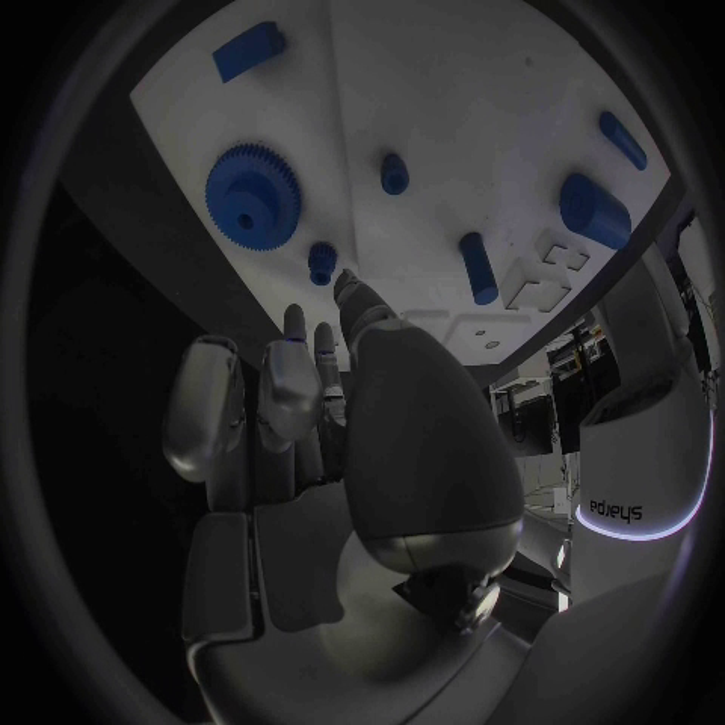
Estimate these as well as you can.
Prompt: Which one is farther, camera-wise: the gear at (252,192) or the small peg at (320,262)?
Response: the small peg

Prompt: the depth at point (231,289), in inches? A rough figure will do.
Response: 7 inches

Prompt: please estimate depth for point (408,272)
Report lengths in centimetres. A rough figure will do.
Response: 15 centimetres

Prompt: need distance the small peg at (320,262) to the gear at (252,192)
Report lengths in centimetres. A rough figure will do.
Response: 6 centimetres

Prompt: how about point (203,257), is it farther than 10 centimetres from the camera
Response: yes

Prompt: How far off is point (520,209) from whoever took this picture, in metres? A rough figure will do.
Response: 0.09 metres

